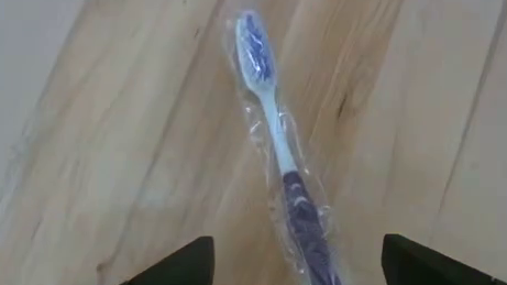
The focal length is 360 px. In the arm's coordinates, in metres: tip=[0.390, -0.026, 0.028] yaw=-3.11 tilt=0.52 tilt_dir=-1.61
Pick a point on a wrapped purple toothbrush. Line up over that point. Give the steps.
Wrapped purple toothbrush: pixel (290, 183)
Spot straight below the gripper: (292, 247)
Offset right in the image ≈ 0.000 m
Offset up in the image ≈ 0.027 m
Image right, in the arm's axes = (cos(yaw), sin(yaw)) = (cos(-3.11), sin(-3.11)) = (-1.000, -0.032)
Image up, in the arm's axes = (-sin(yaw), cos(yaw)) = (0.032, -1.000)
Move = offset right * image right + offset up * image up = 0.000 * (-1.000, -0.032) + 0.027 * (0.032, -1.000) = (0.001, -0.027) m
Goal = tip + move = (0.390, -0.026) + (0.001, -0.027) = (0.391, -0.053) m
Length of the move = sqrt(0.001^2 + (-0.027)^2) = 0.027 m
Lined up before the move (within 0.02 m)? 0.027 >= 0.02, so no
